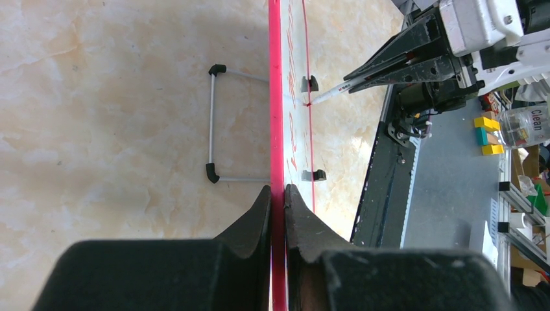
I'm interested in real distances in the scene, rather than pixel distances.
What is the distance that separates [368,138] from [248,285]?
516 millimetres

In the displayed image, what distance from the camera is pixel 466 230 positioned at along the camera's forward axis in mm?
672

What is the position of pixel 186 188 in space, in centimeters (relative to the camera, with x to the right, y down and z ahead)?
(-11.1, 3.9, 33.3)

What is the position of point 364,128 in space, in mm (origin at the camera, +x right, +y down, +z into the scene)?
(161, -51, 532)

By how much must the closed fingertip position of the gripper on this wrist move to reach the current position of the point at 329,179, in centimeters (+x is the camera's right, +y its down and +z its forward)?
(8.1, 2.0, 31.1)

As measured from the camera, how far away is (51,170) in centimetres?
26.6

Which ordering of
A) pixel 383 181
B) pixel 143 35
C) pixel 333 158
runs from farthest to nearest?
1. pixel 383 181
2. pixel 333 158
3. pixel 143 35

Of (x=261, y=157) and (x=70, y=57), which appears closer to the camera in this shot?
(x=70, y=57)

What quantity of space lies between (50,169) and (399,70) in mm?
359

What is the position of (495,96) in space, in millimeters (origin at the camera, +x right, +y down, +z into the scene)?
(702, -194, 902)

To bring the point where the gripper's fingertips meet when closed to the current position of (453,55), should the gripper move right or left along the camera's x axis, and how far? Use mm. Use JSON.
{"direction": "right", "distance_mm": 152}

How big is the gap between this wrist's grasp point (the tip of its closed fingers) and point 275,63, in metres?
0.066

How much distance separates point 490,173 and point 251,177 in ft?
2.524

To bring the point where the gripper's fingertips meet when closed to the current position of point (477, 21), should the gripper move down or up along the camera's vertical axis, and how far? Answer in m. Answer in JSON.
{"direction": "up", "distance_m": 0.120}

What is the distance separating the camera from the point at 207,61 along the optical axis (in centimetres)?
37.6

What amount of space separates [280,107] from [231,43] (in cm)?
30.7

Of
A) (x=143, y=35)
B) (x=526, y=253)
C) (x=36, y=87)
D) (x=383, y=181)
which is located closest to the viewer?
(x=36, y=87)

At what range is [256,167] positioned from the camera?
15.35 inches

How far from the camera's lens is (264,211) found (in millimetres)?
104

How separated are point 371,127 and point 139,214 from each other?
0.427m

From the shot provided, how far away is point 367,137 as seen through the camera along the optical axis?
0.534 metres

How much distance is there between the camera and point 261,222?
0.094 meters

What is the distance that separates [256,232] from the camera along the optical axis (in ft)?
0.279

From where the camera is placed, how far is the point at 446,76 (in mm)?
251

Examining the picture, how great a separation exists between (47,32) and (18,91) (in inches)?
2.70

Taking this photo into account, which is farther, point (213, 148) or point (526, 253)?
point (526, 253)

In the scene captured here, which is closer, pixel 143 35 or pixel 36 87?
pixel 36 87
